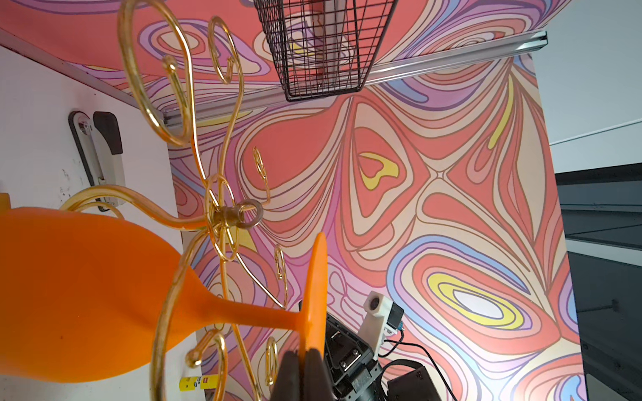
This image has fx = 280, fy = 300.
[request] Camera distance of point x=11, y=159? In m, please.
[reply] 0.330m or so.
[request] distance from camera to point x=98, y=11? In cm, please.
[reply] Depth: 38.1cm.
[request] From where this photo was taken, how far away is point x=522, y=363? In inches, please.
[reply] I'd say 29.1in.
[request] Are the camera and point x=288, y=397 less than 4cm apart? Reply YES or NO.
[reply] NO
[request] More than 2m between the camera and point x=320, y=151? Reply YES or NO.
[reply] NO
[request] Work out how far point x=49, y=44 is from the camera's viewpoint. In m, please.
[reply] 0.410m from the camera.
